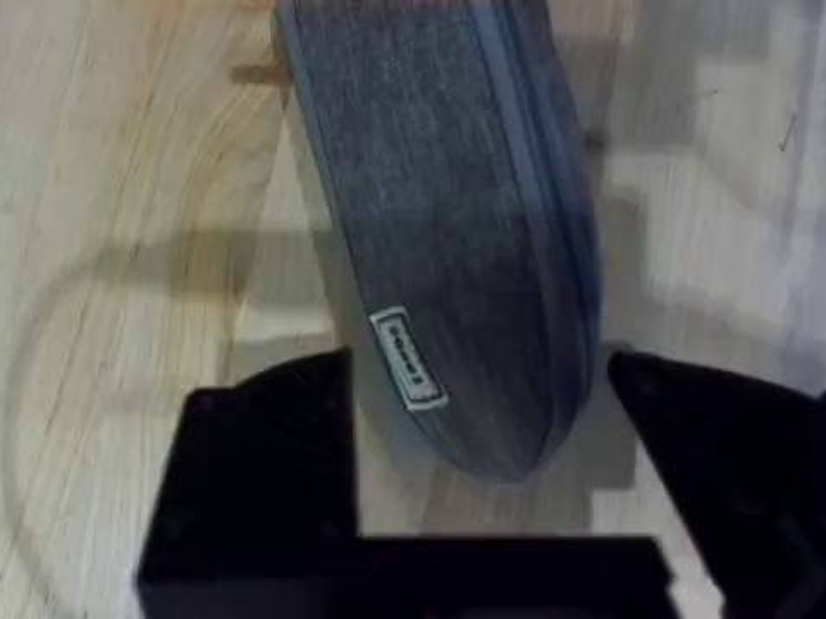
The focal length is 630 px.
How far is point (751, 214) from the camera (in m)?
0.274
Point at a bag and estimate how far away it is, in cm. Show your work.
Pixel: (441, 224)
Edge pixels: (349, 253), (588, 190)
Apparent size = √((588 − 349)² + (253 − 190)²) = 247 px
Physical size ≈ 8.3 cm
Distance from the camera = focal length × physical size ÷ apparent size = 630 × 8.3 ÷ 247 = 21.2 cm
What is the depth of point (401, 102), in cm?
20.4
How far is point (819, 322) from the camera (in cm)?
27.1
